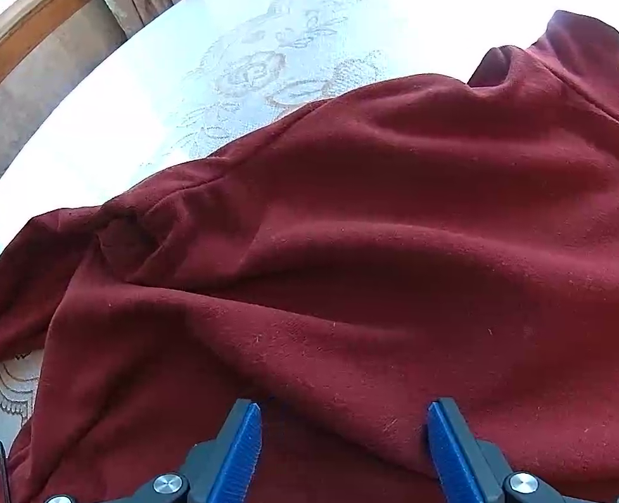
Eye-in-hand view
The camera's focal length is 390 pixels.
more distant of the surface at <559, 461> / the surface at <292, 19> = surface at <292, 19>
farther object (the surface at <606, 304> | the surface at <100, 221>) = surface at <100, 221>
the surface at <201, 111> or the surface at <341, 164> in front = surface at <341, 164>
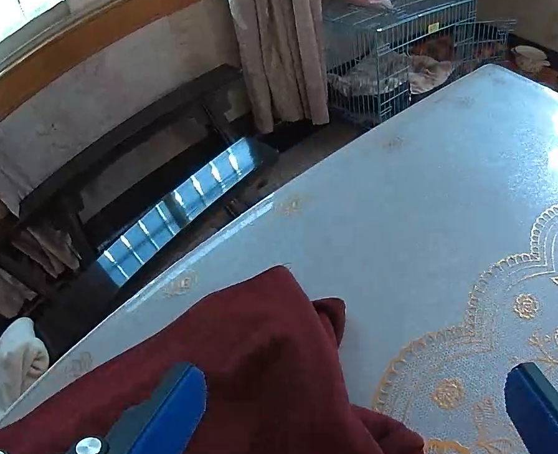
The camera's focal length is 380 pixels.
more distant of the surface at <443, 176> / the surface at <57, 65> = surface at <57, 65>
farther object (the surface at <303, 188> | the surface at <247, 305>) = surface at <303, 188>
the surface at <532, 93> or the surface at <121, 112> in front = surface at <532, 93>
